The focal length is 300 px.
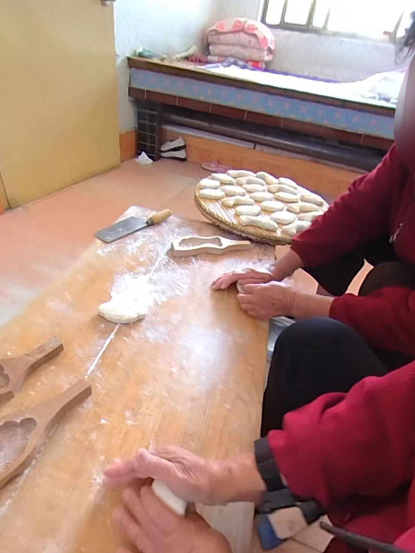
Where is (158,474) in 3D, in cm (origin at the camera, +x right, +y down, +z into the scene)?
(-5.9, 23.6, 36.3)

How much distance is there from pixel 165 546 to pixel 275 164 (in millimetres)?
2490

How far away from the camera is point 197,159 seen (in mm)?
2755

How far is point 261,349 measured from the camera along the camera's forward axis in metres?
0.648

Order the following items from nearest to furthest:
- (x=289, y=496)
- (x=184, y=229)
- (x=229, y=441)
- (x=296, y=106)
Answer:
(x=289, y=496) → (x=229, y=441) → (x=184, y=229) → (x=296, y=106)

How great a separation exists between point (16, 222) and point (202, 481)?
1.551 metres

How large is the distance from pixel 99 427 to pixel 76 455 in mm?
47

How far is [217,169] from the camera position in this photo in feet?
8.316

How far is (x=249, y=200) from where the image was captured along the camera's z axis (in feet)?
3.785

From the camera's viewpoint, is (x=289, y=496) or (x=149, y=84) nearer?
(x=289, y=496)

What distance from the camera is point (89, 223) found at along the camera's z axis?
1697mm

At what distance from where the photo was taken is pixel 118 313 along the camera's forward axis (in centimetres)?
65.5

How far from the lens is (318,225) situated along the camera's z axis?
77.9 centimetres

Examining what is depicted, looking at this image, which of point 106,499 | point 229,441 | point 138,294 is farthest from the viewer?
point 138,294

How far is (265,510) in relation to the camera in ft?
1.078

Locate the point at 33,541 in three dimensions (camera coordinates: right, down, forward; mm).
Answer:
(-209, 319, 365)

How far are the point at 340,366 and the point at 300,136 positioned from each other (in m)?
2.069

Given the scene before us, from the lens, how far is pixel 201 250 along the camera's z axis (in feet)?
3.000

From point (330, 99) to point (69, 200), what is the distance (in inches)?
68.20

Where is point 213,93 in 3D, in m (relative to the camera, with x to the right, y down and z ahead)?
(0.038, -1.237, 2.056)

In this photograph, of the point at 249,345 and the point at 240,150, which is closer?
the point at 249,345

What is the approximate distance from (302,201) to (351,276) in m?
0.414

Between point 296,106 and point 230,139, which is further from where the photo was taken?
point 230,139
